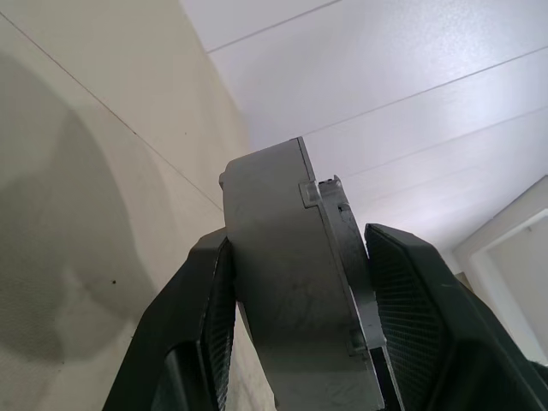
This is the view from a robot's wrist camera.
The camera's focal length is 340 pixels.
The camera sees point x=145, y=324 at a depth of 0.07 meters.
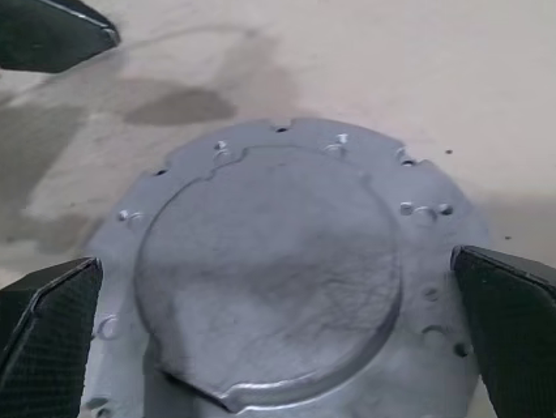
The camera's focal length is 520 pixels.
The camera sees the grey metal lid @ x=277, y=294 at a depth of 0.10 meters.
